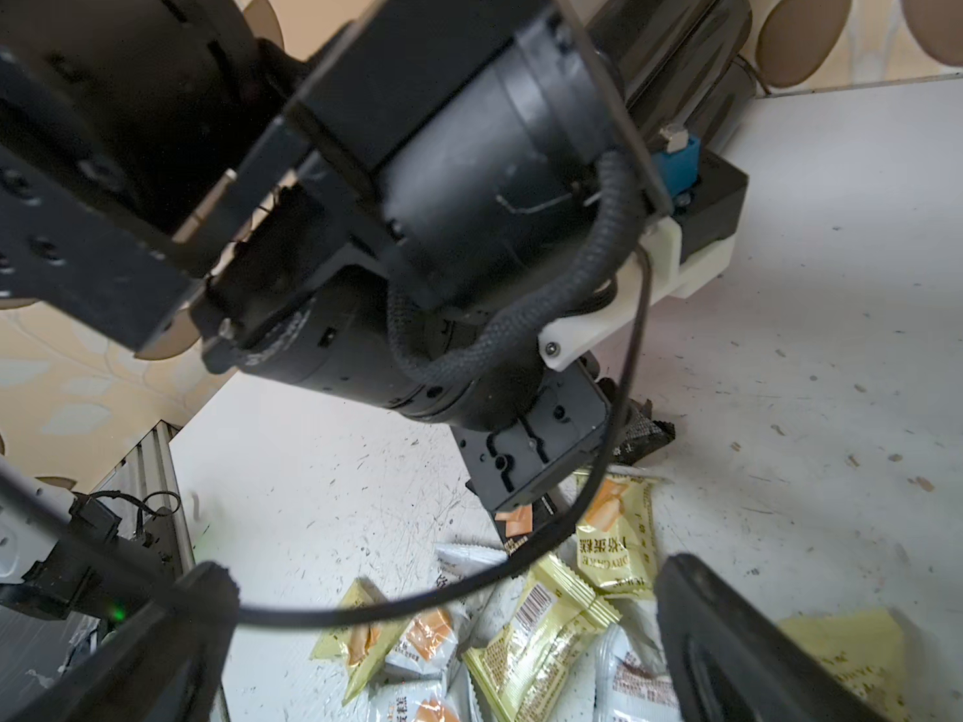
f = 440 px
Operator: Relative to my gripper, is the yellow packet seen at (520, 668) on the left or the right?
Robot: right
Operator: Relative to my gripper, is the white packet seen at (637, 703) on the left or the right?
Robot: right
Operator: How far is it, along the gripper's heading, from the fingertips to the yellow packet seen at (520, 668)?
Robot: 0.072m
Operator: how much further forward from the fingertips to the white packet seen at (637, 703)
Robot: 0.050m
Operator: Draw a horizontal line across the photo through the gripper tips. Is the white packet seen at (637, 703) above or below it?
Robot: below
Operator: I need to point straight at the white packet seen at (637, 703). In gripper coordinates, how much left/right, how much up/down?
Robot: 0.093m to the right; 0.145m down
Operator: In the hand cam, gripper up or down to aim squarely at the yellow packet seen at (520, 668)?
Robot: down
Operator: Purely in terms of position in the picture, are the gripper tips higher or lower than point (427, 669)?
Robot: higher
